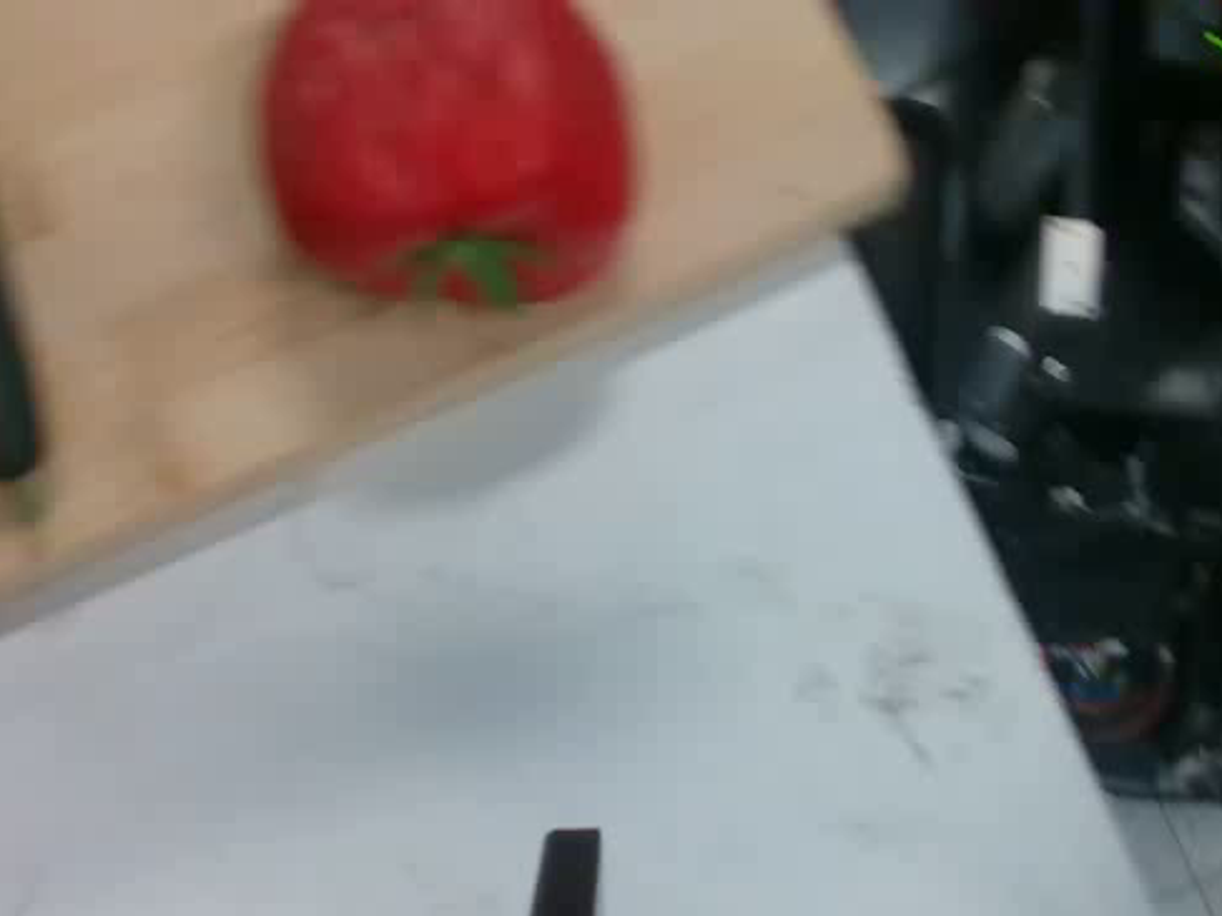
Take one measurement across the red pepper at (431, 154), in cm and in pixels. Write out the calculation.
True size ≈ 8.1 cm
Opposite edges: (262, 154), (633, 154)
Size in pixels = 633 - 262 = 371 px
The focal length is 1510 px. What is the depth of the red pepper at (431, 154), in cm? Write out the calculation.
Depth = focal length · true size / size in pixels = 1510 · 8.1 / 371 = 33.0 cm
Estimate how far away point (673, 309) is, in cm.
37.1
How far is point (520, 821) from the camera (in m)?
0.349
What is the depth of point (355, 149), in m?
0.319
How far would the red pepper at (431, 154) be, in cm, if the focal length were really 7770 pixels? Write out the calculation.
Depth = focal length · true size / size in pixels = 7770 · 8.1 / 371 = 169.6 cm
